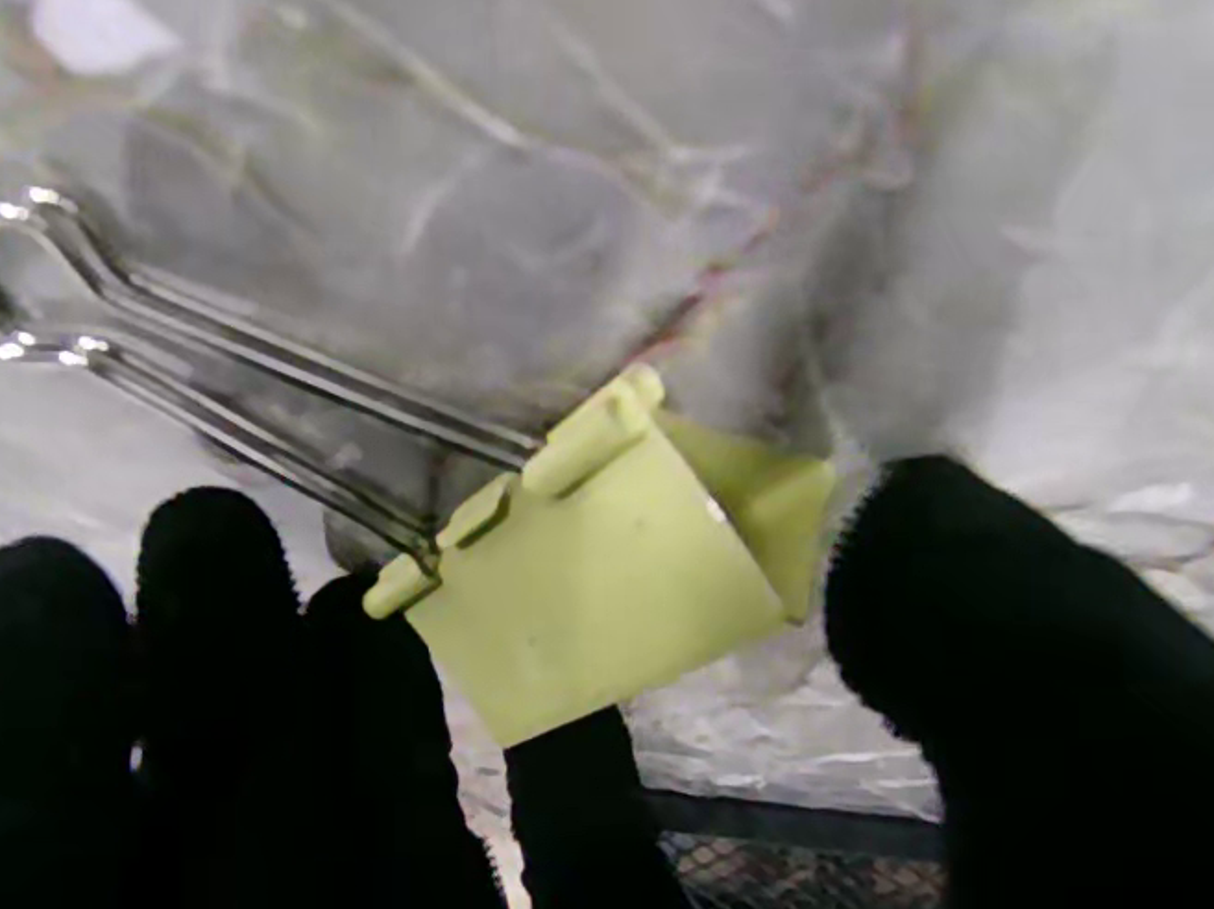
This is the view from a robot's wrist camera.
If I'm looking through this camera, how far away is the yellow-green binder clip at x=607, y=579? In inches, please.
3.9 in or so.

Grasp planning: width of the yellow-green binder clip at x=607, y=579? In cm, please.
Close to 2.6 cm.

